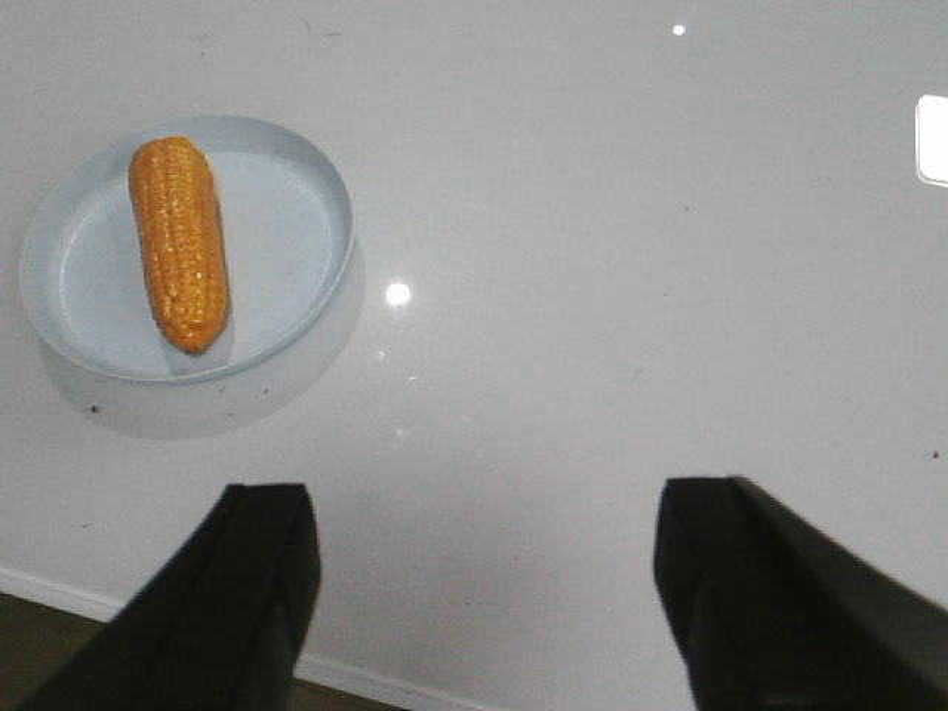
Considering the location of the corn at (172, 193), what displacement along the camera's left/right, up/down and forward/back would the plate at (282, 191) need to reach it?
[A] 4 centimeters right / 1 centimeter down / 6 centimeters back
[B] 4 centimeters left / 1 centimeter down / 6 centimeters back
B
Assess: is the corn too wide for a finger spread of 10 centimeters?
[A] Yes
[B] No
B
